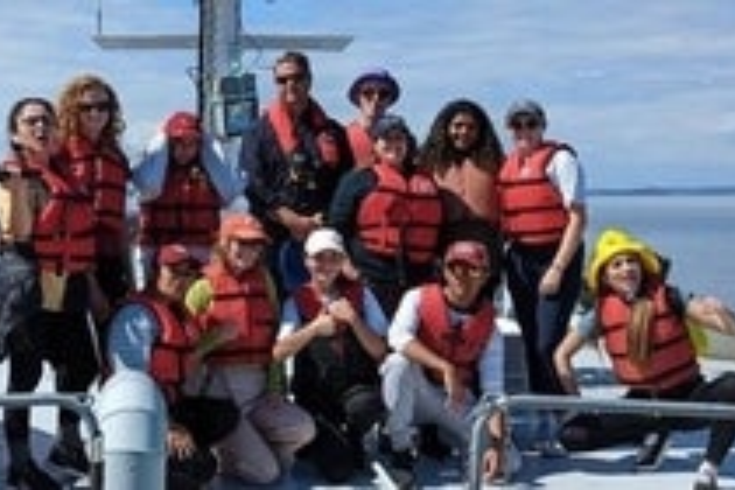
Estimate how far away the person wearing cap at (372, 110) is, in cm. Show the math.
Opposite edges: (392, 75), (354, 163)
Real span ≈ 33.1 cm
Apparent span = √((392 − 354)² + (163 − 75)²) = 96 px
Focal length ≈ 1540 px
Distance from the camera = focal length × real span ÷ apparent span = 1540 × 33.1 ÷ 96 = 531.0 cm
